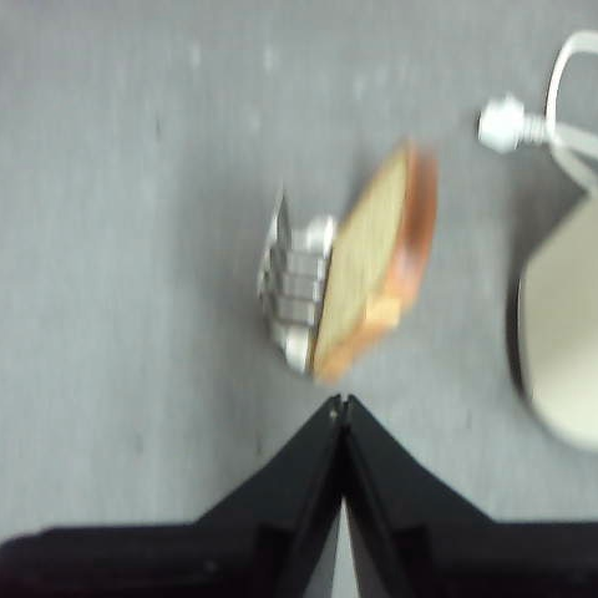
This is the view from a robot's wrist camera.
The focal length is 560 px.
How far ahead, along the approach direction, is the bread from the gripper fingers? 17.4 centimeters.
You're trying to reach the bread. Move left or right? Right.
